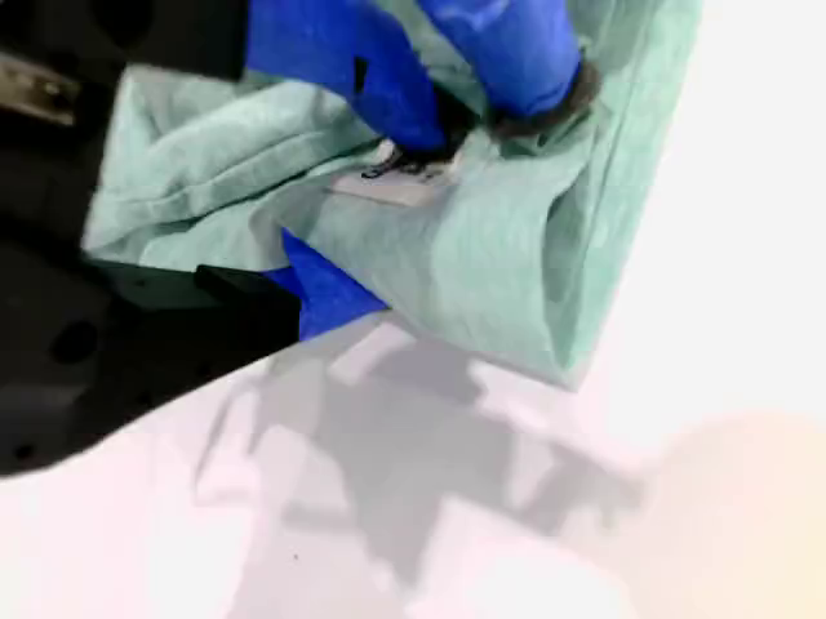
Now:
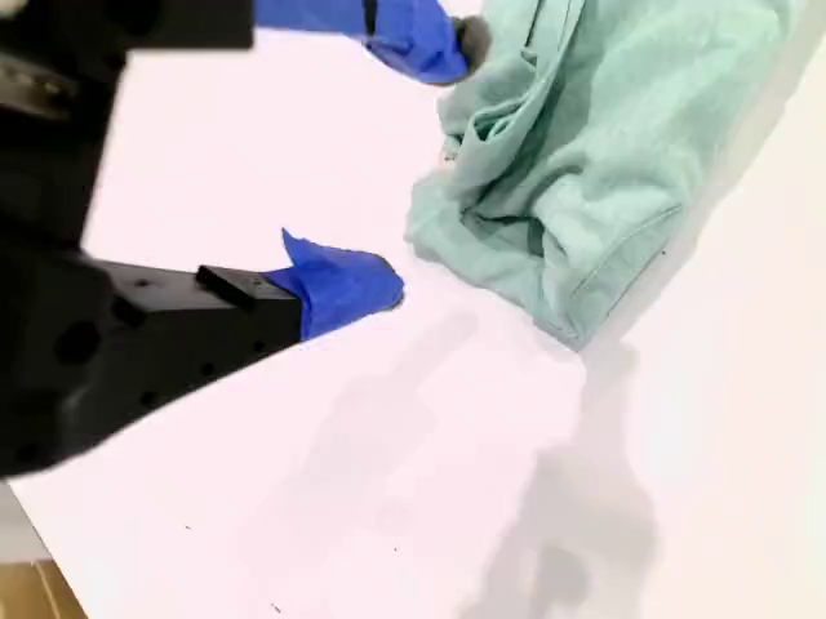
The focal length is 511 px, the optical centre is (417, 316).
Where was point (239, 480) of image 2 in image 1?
out of view
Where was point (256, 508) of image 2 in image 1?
out of view
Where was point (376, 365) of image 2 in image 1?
out of view
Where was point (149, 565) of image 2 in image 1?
out of view
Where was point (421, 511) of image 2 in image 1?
out of view
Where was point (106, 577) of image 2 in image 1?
out of view
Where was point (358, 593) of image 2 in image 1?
out of view
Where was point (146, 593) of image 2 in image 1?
out of view
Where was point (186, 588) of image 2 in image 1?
out of view
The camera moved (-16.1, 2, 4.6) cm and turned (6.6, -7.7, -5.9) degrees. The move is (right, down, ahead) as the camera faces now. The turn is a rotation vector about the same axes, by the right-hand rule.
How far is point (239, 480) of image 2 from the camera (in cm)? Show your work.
Same point in image 1: out of view, so can't triangulate
Estimated depth ~ 25.2 cm
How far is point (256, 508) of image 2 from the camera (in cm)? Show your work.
Same point in image 1: out of view, so can't triangulate
Estimated depth ~ 24.1 cm
